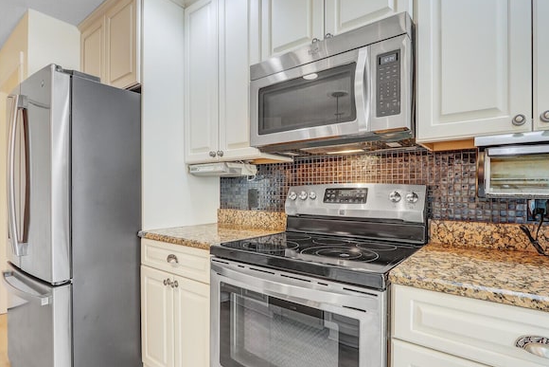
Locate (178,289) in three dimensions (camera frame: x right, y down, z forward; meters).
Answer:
(-0.52, 0.57, 1.71)

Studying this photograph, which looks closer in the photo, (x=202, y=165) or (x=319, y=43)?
(x=319, y=43)

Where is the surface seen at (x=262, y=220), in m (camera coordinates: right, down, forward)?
(-0.08, 0.25, 2.11)

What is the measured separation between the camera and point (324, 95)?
4.75 ft

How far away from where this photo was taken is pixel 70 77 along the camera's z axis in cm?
164

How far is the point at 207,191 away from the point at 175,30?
1128mm

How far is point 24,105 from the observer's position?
1.78 metres

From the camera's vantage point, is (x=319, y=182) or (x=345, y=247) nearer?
(x=345, y=247)

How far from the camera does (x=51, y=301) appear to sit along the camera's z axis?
1574mm

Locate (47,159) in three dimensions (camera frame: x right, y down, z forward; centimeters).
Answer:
(-115, -12, 160)

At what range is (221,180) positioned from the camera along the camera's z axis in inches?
95.4

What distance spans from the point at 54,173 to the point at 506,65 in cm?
201

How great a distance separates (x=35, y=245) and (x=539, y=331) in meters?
2.15

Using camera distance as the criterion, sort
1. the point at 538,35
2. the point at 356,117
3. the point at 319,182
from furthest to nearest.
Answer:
the point at 319,182
the point at 356,117
the point at 538,35

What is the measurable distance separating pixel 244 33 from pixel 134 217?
4.17ft

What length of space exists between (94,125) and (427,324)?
5.93ft

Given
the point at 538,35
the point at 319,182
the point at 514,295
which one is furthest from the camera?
the point at 319,182

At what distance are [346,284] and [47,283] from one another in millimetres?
1520

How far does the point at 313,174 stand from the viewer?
189 cm

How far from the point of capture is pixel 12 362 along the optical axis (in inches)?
81.5

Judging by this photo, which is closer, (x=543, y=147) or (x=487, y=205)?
(x=543, y=147)

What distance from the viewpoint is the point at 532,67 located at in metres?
1.00

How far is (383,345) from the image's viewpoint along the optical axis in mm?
990
